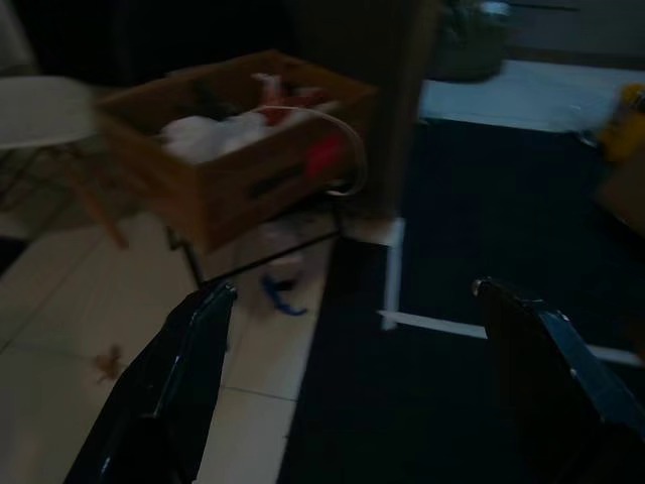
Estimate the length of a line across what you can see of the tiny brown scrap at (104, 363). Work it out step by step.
True size ≈ 5.6 cm
Endpoints: (94, 365), (119, 362)
Apparent size = √((119 - 94)² + (365 - 362)²) = 25 px
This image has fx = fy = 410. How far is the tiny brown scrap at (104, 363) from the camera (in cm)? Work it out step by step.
Depth = focal length · true size / apparent size = 410 · 5.6 / 25 = 91.8 cm
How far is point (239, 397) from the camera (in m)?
0.91
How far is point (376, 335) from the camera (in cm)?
101.9
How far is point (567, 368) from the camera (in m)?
0.07
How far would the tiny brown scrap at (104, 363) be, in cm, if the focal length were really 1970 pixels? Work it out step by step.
Depth = focal length · true size / apparent size = 1970 · 5.6 / 25 = 441.3 cm
